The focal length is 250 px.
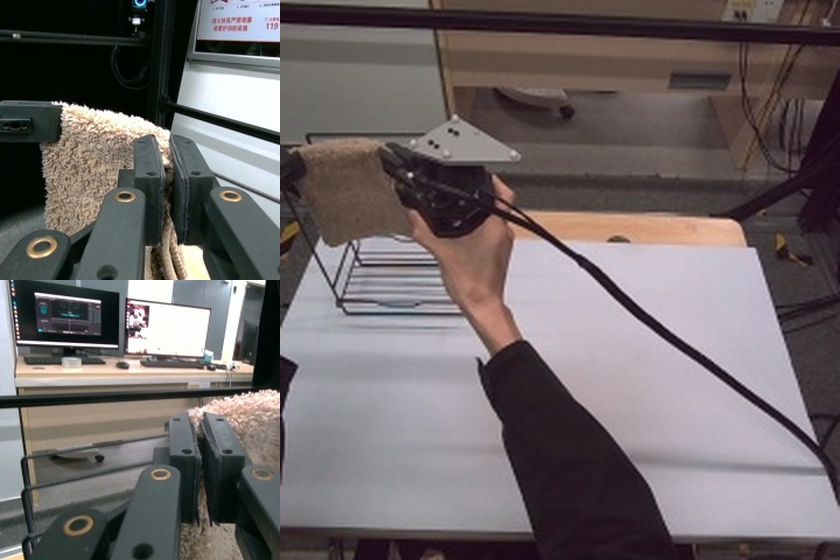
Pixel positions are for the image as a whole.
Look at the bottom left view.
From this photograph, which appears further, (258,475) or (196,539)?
(196,539)

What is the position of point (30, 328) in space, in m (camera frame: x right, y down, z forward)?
(-0.611, -0.520, 1.515)

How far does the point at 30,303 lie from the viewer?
1476mm

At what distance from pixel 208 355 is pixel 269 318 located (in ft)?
2.270

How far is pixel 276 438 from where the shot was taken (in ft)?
0.452

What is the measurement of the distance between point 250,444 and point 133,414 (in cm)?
141.0

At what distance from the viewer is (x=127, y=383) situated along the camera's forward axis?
1.403 m

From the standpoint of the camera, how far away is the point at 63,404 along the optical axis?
101.9 centimetres

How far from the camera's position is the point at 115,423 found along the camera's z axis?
151.1cm

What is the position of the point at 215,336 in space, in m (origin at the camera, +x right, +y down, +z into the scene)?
(1.233, -1.363, 4.014)

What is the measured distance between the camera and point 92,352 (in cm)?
176.3

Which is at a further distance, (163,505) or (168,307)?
(168,307)

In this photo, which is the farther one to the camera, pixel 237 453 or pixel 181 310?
pixel 181 310

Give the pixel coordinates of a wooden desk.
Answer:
[99, 375]

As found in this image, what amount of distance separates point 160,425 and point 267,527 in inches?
62.38

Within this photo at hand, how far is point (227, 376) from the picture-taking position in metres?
1.652

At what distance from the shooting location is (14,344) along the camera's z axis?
1464 millimetres

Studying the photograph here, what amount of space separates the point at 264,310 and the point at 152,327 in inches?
28.40
